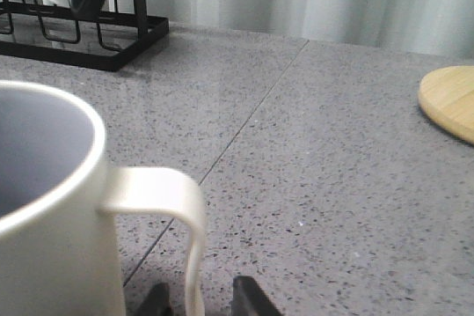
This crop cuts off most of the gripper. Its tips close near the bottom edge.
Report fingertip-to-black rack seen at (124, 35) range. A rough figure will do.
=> 412 millimetres
